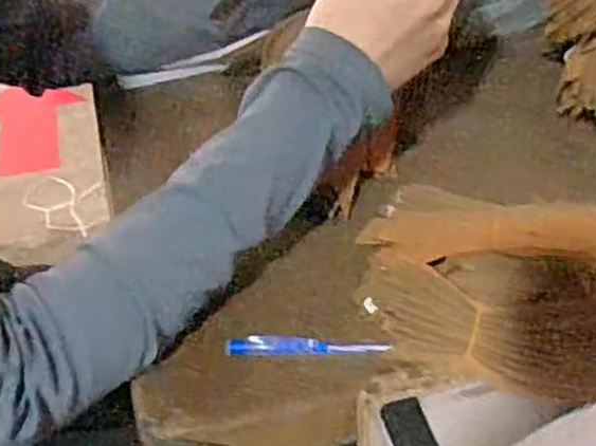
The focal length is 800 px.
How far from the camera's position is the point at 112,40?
61.2 centimetres

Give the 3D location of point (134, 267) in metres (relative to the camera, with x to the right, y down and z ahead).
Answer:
(-0.082, 0.023, 0.401)

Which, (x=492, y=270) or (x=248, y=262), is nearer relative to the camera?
(x=492, y=270)

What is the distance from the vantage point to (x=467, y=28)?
664 millimetres

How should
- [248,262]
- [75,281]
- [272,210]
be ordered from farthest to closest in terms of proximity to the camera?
[248,262]
[272,210]
[75,281]

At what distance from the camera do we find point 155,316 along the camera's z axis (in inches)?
15.99

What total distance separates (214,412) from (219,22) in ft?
1.015

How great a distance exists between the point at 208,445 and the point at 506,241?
0.626ft

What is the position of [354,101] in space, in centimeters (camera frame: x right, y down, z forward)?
(3.1, -6.7, 44.4)

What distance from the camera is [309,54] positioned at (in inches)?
17.10

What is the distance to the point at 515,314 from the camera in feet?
1.329

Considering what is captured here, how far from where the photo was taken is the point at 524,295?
0.408 metres

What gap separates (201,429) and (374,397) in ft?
0.285

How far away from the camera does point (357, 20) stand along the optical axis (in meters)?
0.437

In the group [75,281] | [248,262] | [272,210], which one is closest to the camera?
[75,281]

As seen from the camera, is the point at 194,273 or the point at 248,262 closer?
the point at 194,273

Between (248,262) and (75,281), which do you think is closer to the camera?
(75,281)

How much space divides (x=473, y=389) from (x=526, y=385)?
26 mm

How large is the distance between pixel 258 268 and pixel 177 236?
0.288 feet

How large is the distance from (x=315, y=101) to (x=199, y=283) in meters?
0.115

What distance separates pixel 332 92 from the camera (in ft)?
1.421

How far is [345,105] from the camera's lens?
441 millimetres

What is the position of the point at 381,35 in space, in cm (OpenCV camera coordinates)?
(4.6, -10.3, 43.6)
